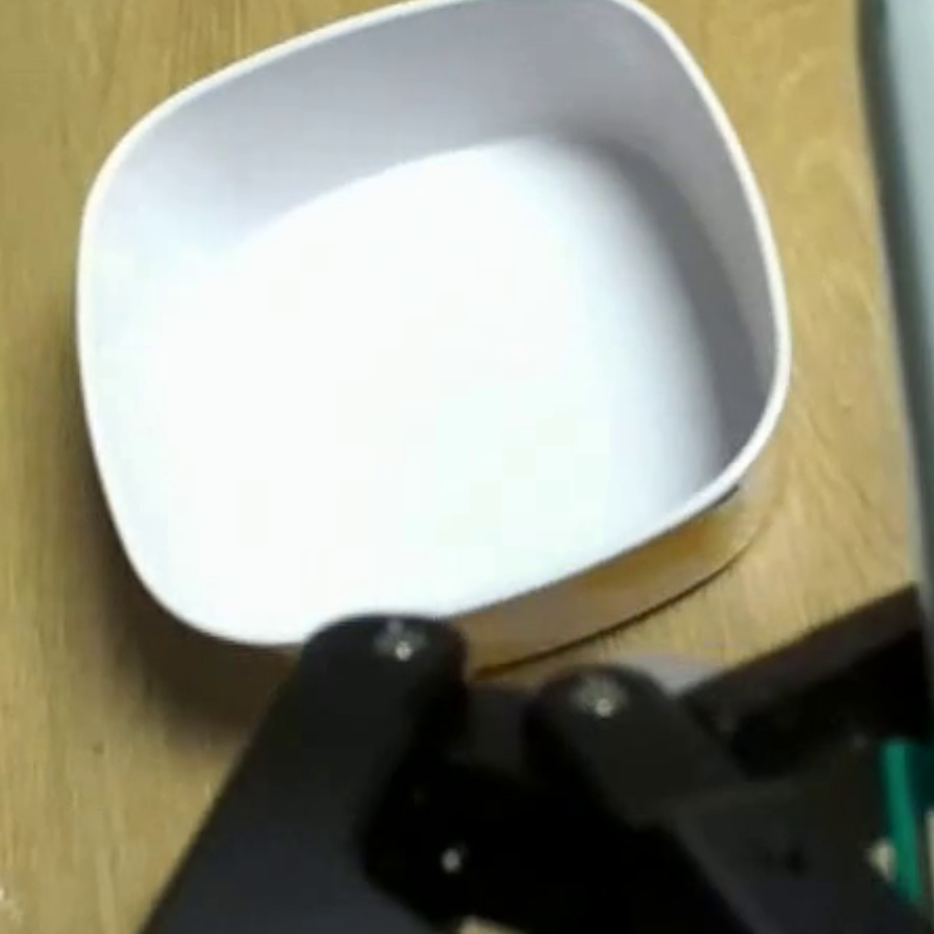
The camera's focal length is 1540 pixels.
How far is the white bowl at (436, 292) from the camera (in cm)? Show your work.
Actual span ≈ 18.0 cm
Edge pixels: (354, 19), (508, 658)
Span in the image = √((508 - 354)² + (658 - 19)²) = 657 px
Depth = focal length × actual span / span in the image = 1540 × 18.0 / 657 = 42.2 cm
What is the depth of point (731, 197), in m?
0.402
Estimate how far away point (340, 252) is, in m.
0.473
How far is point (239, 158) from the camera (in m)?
0.444
